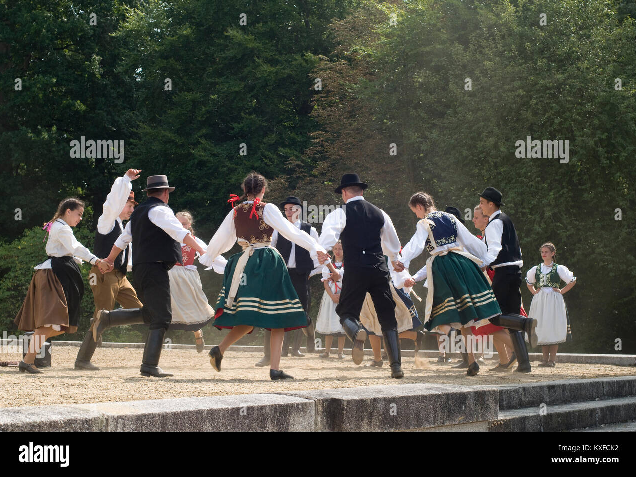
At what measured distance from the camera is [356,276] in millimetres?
7672

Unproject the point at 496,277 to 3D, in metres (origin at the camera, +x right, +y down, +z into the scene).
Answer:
(2.04, 0.44, 9.10)

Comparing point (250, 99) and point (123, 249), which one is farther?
point (250, 99)

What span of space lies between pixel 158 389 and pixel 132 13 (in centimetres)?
2905

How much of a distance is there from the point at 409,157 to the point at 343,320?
16400mm

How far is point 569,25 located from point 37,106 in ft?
63.6

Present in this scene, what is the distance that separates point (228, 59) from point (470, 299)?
22451 millimetres

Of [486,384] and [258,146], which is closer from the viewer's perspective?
[486,384]

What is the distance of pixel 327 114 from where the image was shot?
25422mm

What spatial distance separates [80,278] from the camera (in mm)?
8588

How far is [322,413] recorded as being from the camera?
4.48 metres

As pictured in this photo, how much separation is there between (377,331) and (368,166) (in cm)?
1449

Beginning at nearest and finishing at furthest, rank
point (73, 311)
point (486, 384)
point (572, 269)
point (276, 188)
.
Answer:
point (486, 384) < point (73, 311) < point (572, 269) < point (276, 188)

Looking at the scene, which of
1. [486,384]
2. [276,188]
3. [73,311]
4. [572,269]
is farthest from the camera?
[276,188]

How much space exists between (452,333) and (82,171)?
21796 mm

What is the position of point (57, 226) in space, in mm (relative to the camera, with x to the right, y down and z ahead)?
(-2735, -121, 8323)

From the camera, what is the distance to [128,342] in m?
20.6

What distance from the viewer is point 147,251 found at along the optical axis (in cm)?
746

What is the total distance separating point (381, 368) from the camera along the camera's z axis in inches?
367

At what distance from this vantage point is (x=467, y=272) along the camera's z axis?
8.38m

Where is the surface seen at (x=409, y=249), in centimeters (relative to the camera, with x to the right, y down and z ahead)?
(100, 12, 870)

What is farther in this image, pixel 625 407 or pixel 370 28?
pixel 370 28
